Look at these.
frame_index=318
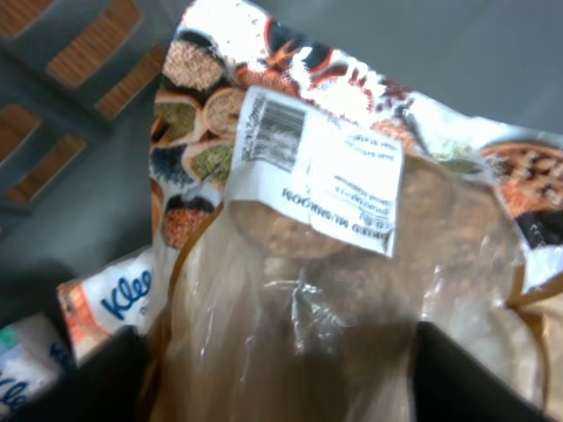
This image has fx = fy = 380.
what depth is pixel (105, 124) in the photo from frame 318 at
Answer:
about 11.5cm
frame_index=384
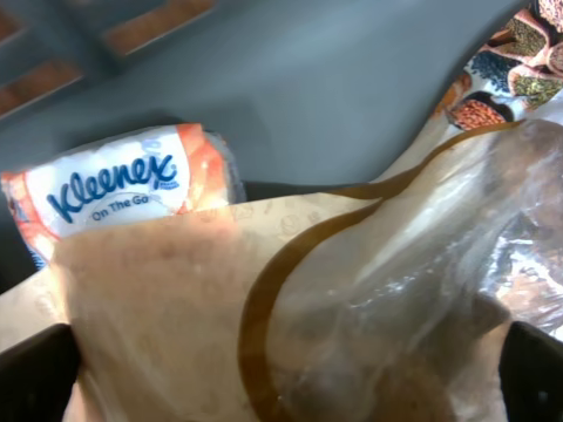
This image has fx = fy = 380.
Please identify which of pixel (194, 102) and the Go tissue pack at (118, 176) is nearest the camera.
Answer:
the Go tissue pack at (118, 176)
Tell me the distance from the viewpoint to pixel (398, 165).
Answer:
about 12.2cm
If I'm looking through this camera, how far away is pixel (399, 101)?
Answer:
about 12.3cm
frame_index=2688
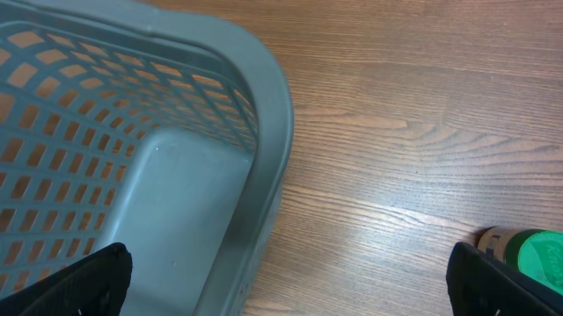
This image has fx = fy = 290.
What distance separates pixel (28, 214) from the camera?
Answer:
about 30.5cm
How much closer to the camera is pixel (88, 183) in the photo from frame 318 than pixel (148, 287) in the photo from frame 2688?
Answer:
28.3cm
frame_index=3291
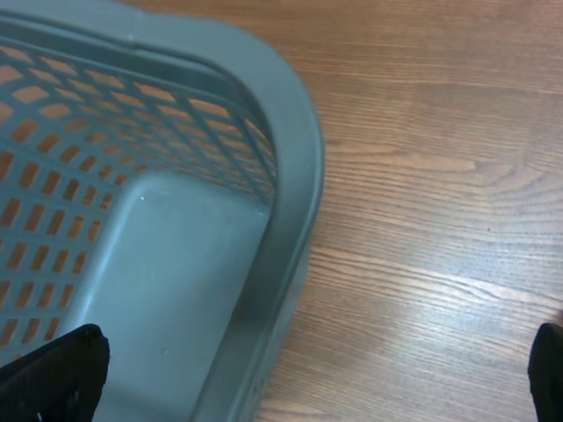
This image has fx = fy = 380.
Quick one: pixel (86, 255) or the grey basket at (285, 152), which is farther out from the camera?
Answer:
pixel (86, 255)
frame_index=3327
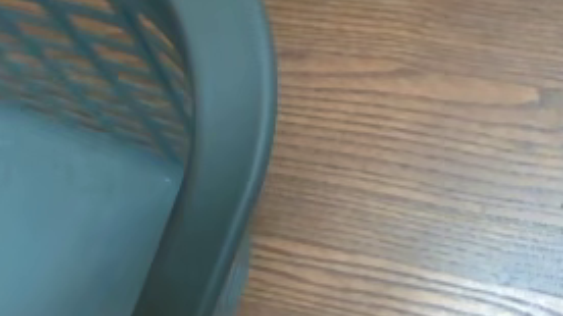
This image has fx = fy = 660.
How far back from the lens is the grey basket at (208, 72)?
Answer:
about 14.4cm
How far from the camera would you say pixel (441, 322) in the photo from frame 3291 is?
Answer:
about 36.9cm
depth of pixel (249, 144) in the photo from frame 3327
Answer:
about 14.0cm
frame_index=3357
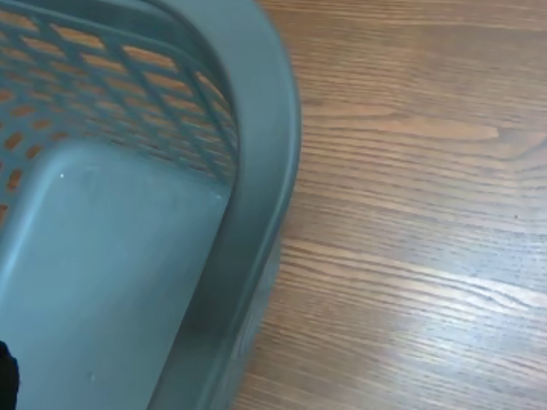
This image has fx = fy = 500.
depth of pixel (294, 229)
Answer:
about 41.8cm
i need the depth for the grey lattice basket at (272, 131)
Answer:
about 14.2cm
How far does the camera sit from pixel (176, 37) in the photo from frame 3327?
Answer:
about 15.1cm
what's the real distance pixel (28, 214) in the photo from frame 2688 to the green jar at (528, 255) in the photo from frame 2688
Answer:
about 51.9cm
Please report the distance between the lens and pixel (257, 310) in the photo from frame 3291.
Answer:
about 13.4cm
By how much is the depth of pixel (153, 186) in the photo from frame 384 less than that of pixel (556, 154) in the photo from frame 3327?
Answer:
31.2cm
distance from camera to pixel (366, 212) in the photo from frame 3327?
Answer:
about 41.1cm
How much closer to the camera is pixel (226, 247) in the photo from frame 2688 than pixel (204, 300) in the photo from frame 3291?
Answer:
28.8cm
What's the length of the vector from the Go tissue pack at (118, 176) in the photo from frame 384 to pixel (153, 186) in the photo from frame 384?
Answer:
about 0.9cm
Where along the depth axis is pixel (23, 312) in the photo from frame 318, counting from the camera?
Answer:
about 12.9cm
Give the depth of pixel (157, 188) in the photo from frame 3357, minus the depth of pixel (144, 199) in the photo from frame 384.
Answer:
34.2cm
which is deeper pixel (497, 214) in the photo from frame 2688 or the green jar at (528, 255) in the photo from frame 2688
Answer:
pixel (497, 214) in the photo from frame 2688
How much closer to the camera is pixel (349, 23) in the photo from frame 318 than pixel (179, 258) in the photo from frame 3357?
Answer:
27.9cm
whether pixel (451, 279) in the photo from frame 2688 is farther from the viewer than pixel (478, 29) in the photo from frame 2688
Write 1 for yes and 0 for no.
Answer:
0
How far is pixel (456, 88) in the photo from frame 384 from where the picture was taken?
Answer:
about 12.2cm
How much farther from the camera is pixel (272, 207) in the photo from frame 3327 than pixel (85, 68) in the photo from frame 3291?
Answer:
18.8cm
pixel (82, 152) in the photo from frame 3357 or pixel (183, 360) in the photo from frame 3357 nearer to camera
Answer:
pixel (183, 360) in the photo from frame 3357
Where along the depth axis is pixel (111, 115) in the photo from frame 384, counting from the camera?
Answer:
about 10.9cm
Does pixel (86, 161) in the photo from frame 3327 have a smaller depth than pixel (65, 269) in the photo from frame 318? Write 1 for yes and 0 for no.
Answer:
0
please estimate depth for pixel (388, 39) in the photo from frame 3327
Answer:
about 43.3cm
